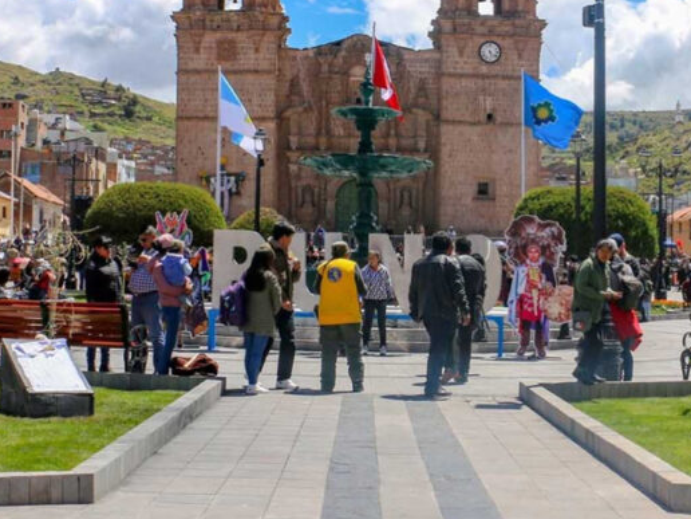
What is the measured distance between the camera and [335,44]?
5837 centimetres

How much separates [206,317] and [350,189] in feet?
135

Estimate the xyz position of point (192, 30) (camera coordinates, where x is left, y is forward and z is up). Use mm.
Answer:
(6739, 55884, 10064)

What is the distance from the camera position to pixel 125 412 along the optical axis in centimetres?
920

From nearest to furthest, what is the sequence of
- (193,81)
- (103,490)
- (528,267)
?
(103,490) → (528,267) → (193,81)

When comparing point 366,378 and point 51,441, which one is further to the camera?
point 366,378

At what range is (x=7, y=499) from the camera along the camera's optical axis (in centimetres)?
631

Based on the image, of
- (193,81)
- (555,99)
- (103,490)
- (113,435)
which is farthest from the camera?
(193,81)

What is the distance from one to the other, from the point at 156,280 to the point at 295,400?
1.94m

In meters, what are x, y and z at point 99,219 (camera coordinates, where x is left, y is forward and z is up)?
(7.41, 38.76, 1.22)

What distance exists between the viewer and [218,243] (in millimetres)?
18507

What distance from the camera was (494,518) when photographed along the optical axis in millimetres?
6187

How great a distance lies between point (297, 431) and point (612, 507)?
3.22 meters

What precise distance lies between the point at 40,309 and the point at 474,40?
46264 millimetres

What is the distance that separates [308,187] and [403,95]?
5995 millimetres

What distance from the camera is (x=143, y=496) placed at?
664 centimetres

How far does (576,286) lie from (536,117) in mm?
18046

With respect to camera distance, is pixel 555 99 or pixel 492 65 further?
pixel 492 65

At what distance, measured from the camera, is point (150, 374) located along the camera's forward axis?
1117 cm

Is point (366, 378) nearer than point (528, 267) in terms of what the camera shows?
Yes

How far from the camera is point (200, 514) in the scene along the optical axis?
6234mm

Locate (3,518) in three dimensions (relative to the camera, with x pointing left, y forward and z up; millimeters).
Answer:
(1576, 6015, -1187)

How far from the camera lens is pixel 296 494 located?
268 inches
